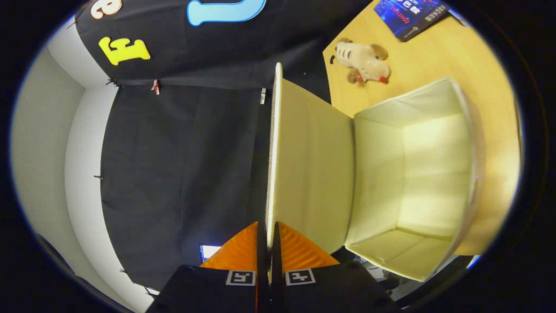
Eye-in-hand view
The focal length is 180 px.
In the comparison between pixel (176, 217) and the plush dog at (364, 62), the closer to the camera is the plush dog at (364, 62).
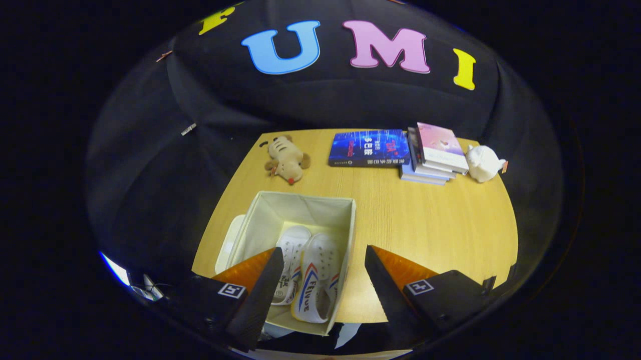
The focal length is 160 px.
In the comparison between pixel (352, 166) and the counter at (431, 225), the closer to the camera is the counter at (431, 225).
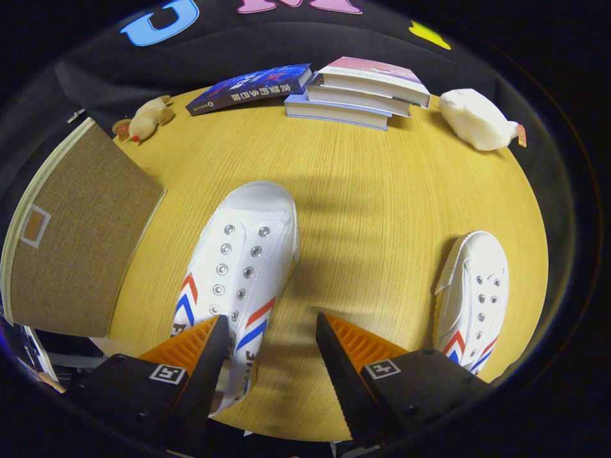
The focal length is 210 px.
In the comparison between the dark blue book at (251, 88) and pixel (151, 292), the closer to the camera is pixel (151, 292).
